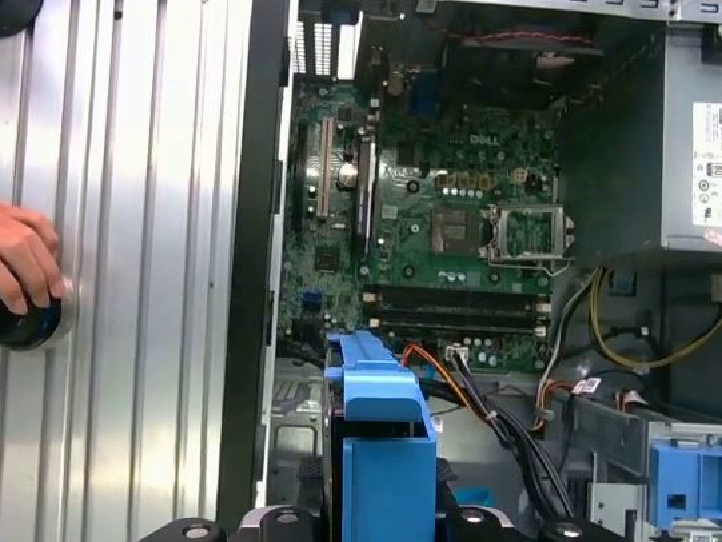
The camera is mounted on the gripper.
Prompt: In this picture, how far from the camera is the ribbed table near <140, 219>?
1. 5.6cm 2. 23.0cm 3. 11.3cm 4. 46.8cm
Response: 4. 46.8cm

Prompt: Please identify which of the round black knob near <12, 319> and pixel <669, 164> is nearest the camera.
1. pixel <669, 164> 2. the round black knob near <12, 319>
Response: 1. pixel <669, 164>

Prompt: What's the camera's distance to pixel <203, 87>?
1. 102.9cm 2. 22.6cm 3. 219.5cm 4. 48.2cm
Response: 4. 48.2cm

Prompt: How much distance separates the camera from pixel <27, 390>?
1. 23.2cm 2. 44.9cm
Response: 2. 44.9cm

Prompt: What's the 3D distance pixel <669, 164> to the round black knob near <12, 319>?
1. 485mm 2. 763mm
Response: 1. 485mm

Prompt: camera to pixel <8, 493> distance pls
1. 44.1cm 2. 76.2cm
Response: 1. 44.1cm

